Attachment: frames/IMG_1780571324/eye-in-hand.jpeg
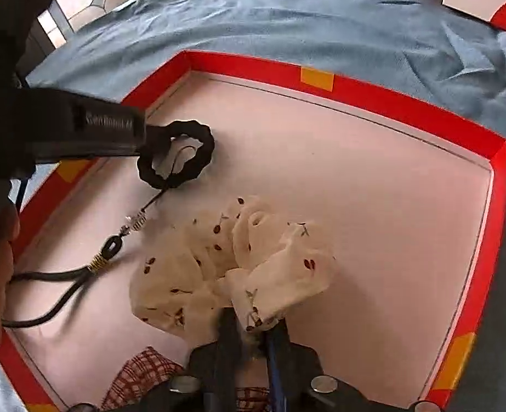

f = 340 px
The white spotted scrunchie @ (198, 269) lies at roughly 0.12 meters from the camera.
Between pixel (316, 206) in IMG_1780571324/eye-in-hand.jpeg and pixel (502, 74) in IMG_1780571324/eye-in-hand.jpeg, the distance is 0.24 meters.
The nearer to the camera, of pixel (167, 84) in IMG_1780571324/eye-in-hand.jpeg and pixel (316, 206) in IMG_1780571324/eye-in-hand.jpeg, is pixel (316, 206) in IMG_1780571324/eye-in-hand.jpeg.
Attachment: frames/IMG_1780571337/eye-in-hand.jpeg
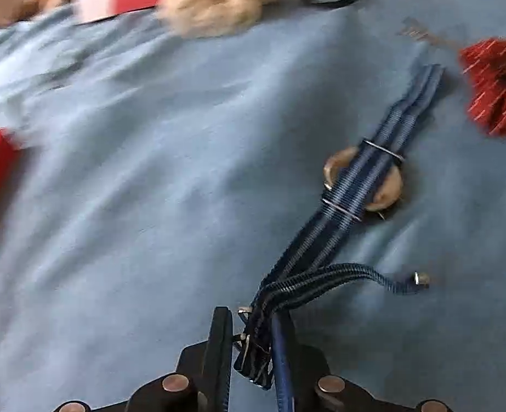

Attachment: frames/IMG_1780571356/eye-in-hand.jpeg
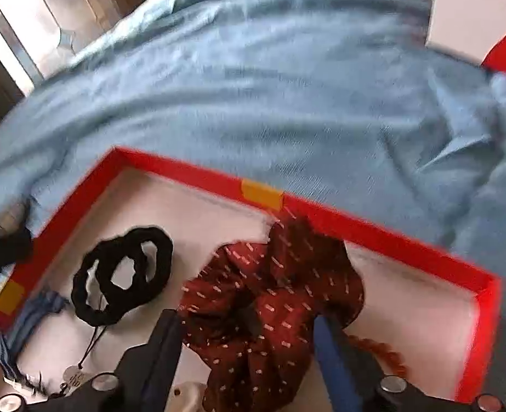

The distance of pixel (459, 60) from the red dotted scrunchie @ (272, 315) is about 0.32 meters.
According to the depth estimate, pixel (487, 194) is 0.18 meters from the camera.
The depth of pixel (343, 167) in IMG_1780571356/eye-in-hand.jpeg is 0.22 meters.
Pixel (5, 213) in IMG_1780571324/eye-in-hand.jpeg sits 0.11 meters from the camera.
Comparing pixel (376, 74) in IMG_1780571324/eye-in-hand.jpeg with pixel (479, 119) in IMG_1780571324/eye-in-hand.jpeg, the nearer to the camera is pixel (479, 119) in IMG_1780571324/eye-in-hand.jpeg.
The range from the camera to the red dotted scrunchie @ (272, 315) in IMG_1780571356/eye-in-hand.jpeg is 0.13 meters.
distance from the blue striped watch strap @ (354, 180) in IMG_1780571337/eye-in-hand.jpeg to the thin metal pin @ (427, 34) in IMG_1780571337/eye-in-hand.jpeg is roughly 0.18 meters
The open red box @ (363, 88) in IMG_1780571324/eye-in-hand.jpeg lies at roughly 0.20 meters from the camera.
